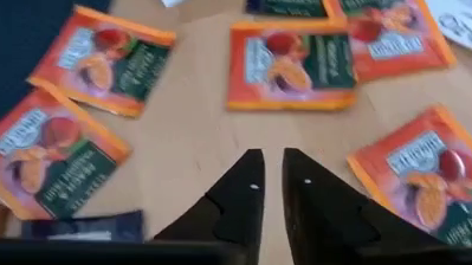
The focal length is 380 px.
To be level with the peach tea sachet at x=433, y=178, the gripper must still advance 3 inches.
You point straight at the peach tea sachet at x=433, y=178 after moving 4 inches right and 2 inches down.
